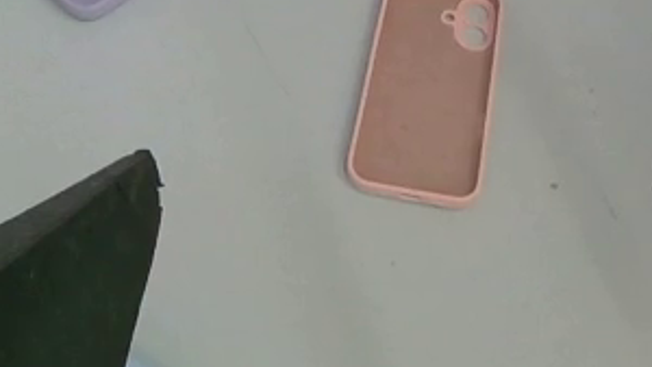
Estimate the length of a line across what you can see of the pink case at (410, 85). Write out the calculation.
Real size ~ 7.6 cm
Opposite edges: (364, 77), (490, 101)
Size in pixels = sqrt((490 - 364)**2 + (101 - 77)**2) = 128 px
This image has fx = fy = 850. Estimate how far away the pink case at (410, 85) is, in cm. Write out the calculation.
Distance = focal length * real size / size in pixels = 850 * 7.6 / 128 = 50.5 cm
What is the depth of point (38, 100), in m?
0.468
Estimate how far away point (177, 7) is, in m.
0.512
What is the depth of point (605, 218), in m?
0.479
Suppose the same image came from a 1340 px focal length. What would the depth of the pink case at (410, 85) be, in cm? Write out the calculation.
Distance = focal length * real size / size in pixels = 1340 * 7.6 / 128 = 79.6 cm
